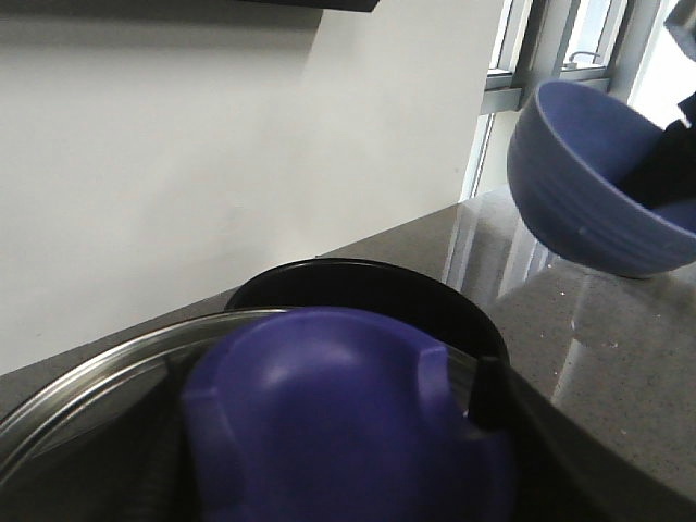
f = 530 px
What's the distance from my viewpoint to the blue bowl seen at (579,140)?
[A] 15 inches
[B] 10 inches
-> [A] 15 inches
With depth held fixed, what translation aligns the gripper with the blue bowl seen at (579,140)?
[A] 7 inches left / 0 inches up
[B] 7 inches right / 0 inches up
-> [B] 7 inches right / 0 inches up
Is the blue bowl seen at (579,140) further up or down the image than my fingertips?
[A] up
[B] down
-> [A] up
